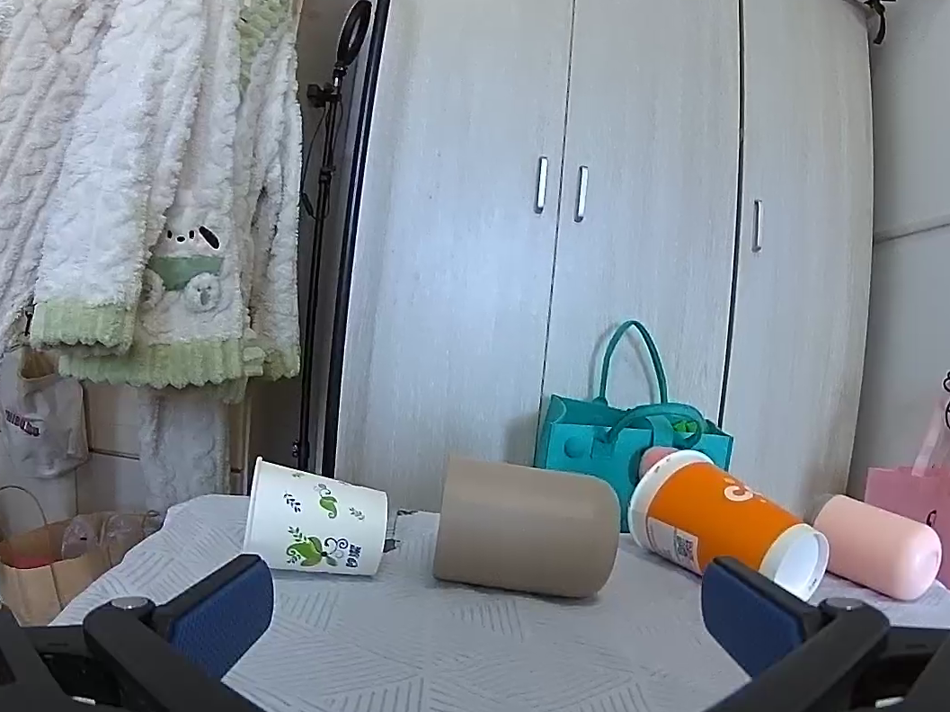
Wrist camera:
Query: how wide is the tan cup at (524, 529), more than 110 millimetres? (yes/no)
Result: no
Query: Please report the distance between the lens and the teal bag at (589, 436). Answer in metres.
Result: 0.953
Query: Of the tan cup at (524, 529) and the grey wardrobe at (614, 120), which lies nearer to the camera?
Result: tan cup
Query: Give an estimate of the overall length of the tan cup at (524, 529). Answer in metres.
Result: 0.104
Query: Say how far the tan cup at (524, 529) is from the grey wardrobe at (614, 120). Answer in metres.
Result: 0.957
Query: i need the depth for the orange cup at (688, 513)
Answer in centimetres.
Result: 43.9
